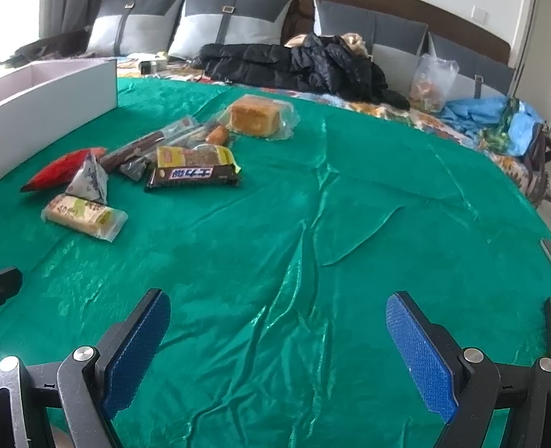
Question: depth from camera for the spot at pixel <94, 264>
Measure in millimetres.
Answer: 217 mm

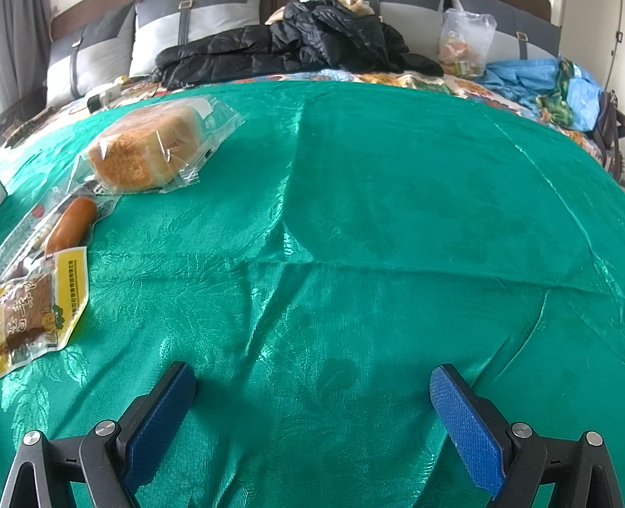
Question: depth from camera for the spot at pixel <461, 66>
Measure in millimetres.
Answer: 785 mm

